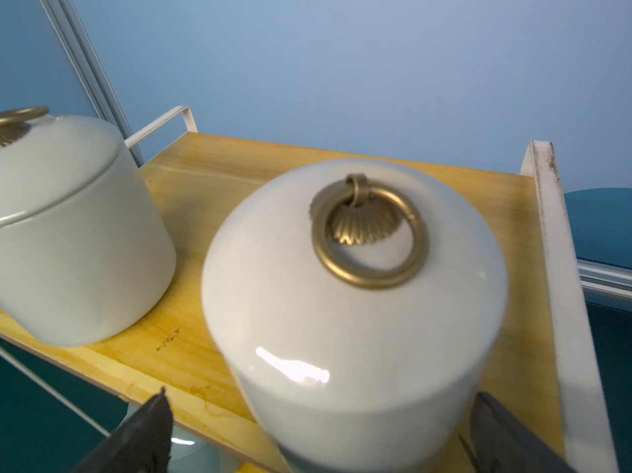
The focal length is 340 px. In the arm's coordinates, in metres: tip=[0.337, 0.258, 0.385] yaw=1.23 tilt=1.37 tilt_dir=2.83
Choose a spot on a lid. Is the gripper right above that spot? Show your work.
Lid: at (32, 155)
Where the gripper would land: (316, 423)
Gap right in the picture ≈ -0.099 m
Gap up in the picture ≈ 0.068 m
Picture right, in the arm's axes = (cos(yaw), sin(yaw)) = (cos(1.23), sin(1.23)) = (0.334, 0.942)
Picture up, in the arm's axes = (-sin(yaw), cos(yaw)) = (-0.942, 0.334)
Move = gap right · picture right + gap up · picture up = -0.099 · (0.334, 0.942) + 0.068 · (-0.942, 0.334) = (-0.097, -0.071) m
Goal = tip + move = (0.337, 0.258) + (-0.097, -0.071) = (0.240, 0.187) m
Length of the move = √((-0.097)² + (-0.071)²) = 0.120 m
Lined up (within 0.02 m)? 0.120 ≥ 0.02, so no
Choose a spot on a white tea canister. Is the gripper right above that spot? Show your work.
White tea canister: at (32, 205)
Where the gripper would land: (316, 423)
Gap right in the picture ≈ -0.095 m
Gap up in the picture ≈ 0.052 m
Picture right, in the arm's axes = (cos(yaw), sin(yaw)) = (cos(1.23), sin(1.23)) = (0.334, 0.942)
Picture up, in the arm's axes = (-sin(yaw), cos(yaw)) = (-0.942, 0.334)
Move = gap right · picture right + gap up · picture up = -0.095 · (0.334, 0.942) + 0.052 · (-0.942, 0.334) = (-0.081, -0.072) m
Goal = tip + move = (0.337, 0.258) + (-0.081, -0.072) = (0.256, 0.186) m
Length of the move = √((-0.081)² + (-0.072)²) = 0.108 m
Lined up (within 0.02 m)? 0.108 ≥ 0.02, so no
